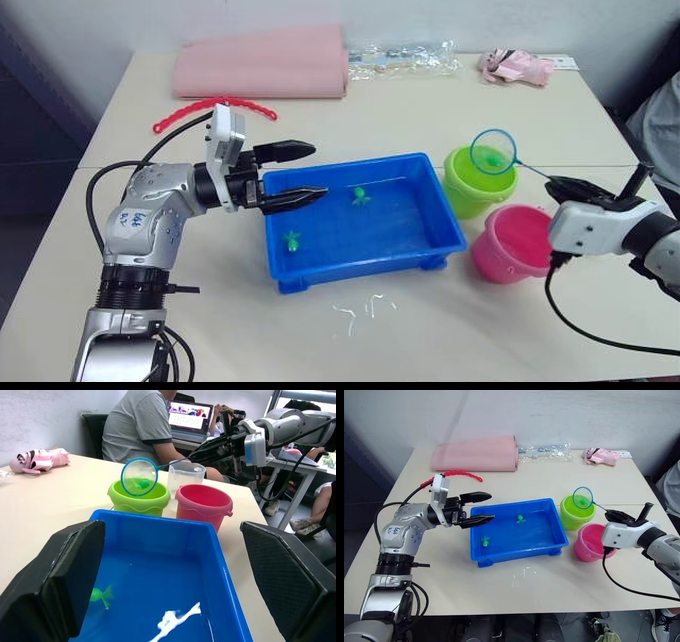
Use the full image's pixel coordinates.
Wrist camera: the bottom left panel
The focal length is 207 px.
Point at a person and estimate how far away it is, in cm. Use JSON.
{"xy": [138, 426], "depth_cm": 93.1}
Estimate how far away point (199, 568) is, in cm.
32.8
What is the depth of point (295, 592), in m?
0.063
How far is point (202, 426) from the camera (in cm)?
139.0
